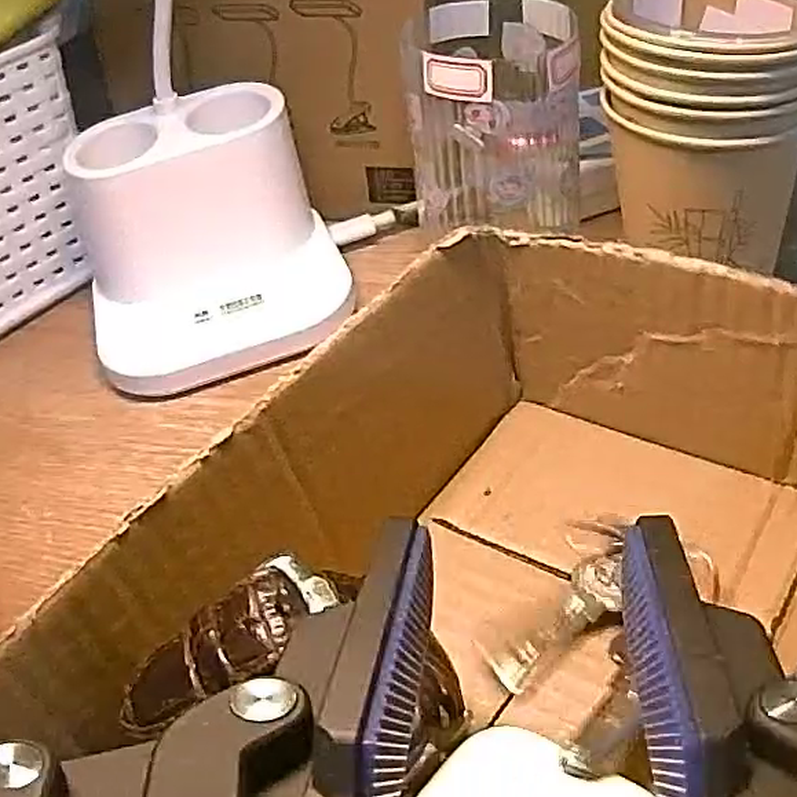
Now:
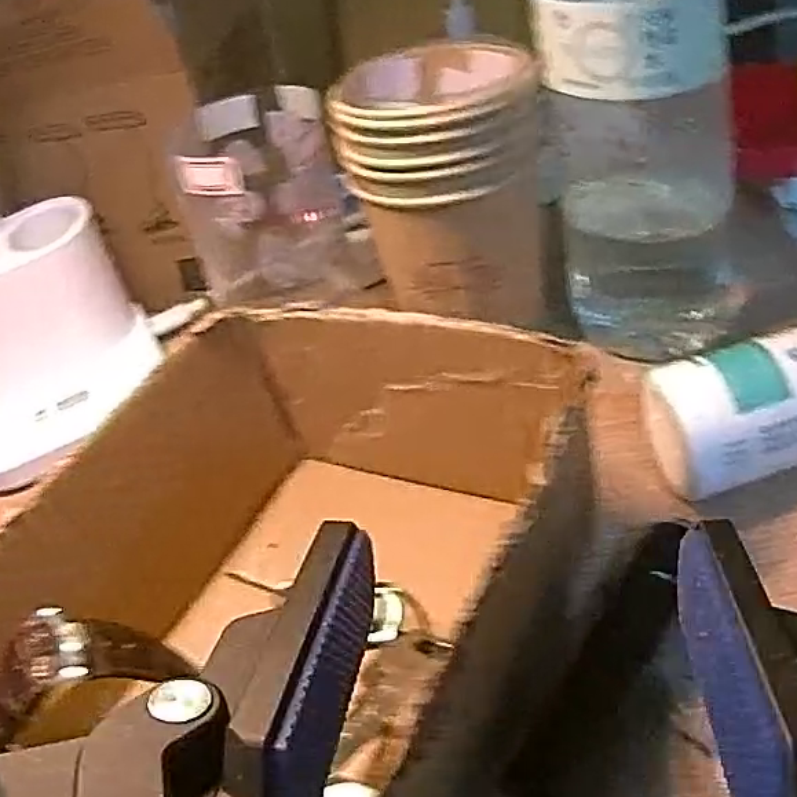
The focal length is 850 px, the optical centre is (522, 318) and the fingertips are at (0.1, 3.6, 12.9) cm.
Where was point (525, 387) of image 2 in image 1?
out of view
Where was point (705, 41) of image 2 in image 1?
out of view
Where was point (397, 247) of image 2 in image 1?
[649, 185]
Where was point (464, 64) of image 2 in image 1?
[731, 5]
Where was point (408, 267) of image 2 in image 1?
[658, 209]
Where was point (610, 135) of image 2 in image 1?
out of view
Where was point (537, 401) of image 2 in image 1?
out of view
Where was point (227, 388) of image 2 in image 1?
[465, 315]
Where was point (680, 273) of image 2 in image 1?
out of view
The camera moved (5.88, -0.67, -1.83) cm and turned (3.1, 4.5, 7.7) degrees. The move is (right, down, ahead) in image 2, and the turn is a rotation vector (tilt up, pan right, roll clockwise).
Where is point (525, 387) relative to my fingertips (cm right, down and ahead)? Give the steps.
Same point in image 1: out of view, so can't triangulate
Depth by eye ≈ 23.4 cm
Right of the camera = (x − centre x) × depth ÷ focal length = (525 − 522) × 23.4 ÷ 850 = 0.1 cm
Down from the camera = (y − centre y) × depth ÷ focal length = (387 − 318) × 23.4 ÷ 850 = 1.9 cm
From the fingertips = (right, down, depth) − fingertips = (0.1, 1.9, 23.4) − (0.1, 3.6, 12.9) = (0.0, -1.7, 10.5) cm
Between the fingers? no
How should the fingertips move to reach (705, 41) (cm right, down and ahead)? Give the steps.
Same point in image 1: out of view, so can't triangulate
Depth by eye ≈ 25.1 cm
Right of the camera ≈ 5.7 cm
Down from the camera ≈ -8.6 cm
From the fingertips = (right, down, depth) − fingertips = (5.7, -8.6, 25.1) − (0.1, 3.6, 12.9) = (5.6, -12.2, 12.2) cm
Between the fingers? no
